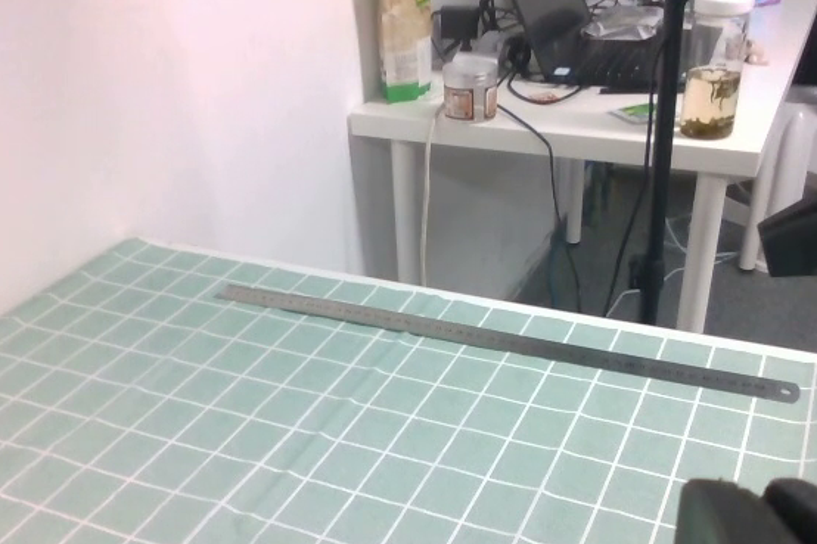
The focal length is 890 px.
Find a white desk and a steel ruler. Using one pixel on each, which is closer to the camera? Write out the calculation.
White desk: pixel (572, 131), depth ≈ 128.7 cm
Steel ruler: pixel (513, 338), depth ≈ 78.0 cm
Depths: 78.0 < 128.7
Closer: steel ruler
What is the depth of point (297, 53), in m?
1.229
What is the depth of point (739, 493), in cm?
10.6
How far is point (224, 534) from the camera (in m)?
0.592
